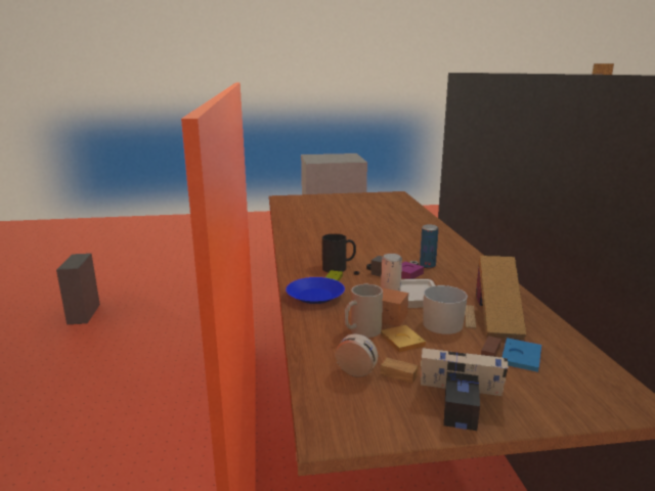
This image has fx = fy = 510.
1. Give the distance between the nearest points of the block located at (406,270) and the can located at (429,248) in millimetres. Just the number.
41
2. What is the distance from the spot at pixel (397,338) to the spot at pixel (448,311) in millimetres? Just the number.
138
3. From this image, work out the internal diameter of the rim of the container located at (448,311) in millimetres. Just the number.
101
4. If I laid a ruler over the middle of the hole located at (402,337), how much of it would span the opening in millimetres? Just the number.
35
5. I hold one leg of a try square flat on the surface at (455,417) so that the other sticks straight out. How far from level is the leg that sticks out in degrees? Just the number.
0
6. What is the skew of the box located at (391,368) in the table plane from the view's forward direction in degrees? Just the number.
63
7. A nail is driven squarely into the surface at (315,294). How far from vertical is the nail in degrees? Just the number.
0
